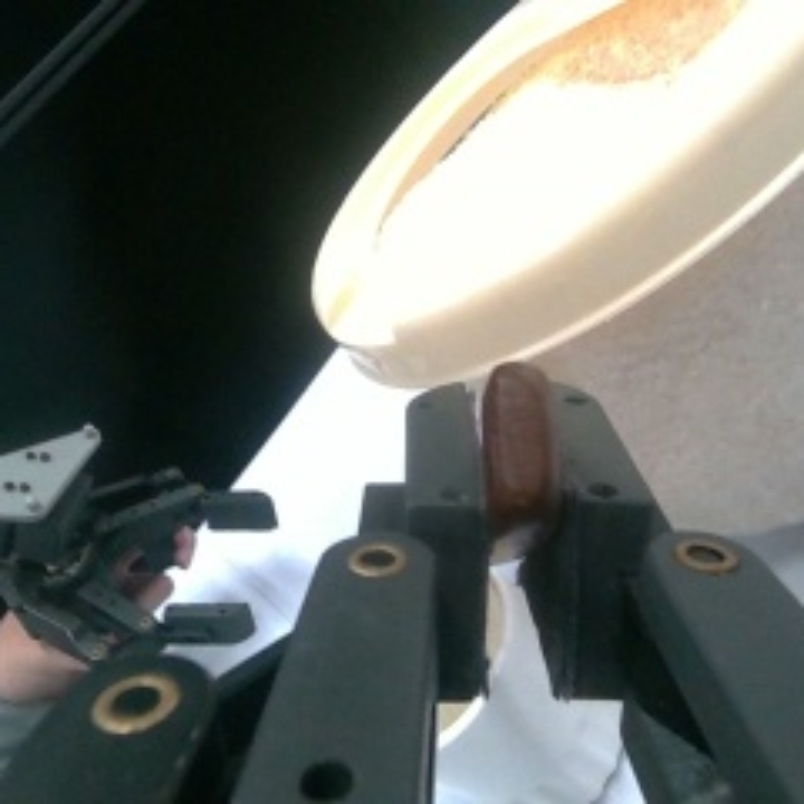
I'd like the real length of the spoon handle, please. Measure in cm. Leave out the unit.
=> 2.4
